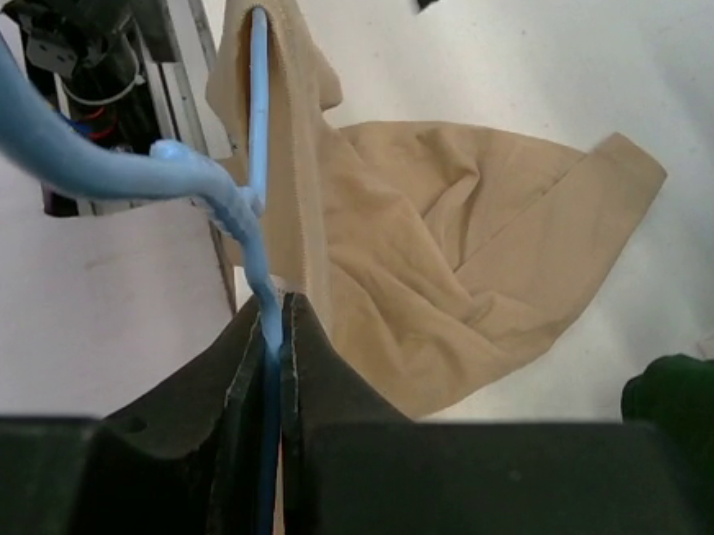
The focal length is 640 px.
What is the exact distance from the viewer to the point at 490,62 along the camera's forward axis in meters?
0.556

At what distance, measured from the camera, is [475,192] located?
1.674ft

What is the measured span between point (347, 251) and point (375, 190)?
56mm

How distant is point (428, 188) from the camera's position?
50.6 cm

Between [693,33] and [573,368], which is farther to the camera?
[693,33]

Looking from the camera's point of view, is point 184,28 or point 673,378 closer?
point 673,378

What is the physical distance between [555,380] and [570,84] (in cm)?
25.3

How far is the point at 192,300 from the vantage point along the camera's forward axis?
18.69 inches

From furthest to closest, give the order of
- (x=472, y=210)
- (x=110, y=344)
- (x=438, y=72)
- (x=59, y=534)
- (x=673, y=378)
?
(x=438, y=72), (x=472, y=210), (x=110, y=344), (x=673, y=378), (x=59, y=534)

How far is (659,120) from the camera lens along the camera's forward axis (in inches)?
21.41

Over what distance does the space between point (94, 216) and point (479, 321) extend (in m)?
0.305

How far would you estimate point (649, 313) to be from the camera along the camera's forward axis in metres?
0.489

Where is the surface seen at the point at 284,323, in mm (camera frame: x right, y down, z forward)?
(-14, 10, 121)

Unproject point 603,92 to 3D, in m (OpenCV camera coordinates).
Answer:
(0.208, -0.149, 0.551)

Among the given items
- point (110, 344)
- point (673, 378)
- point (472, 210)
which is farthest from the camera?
point (472, 210)

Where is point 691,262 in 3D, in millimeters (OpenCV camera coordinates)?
(253, -4, 504)

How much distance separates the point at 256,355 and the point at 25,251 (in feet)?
1.482

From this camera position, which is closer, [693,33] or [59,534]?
[59,534]

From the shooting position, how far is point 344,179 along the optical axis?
0.506 metres

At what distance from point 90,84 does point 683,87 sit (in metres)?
0.491

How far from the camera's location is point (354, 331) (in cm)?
44.5

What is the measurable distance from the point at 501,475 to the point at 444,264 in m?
0.437

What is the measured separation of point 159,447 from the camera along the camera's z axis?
39 millimetres
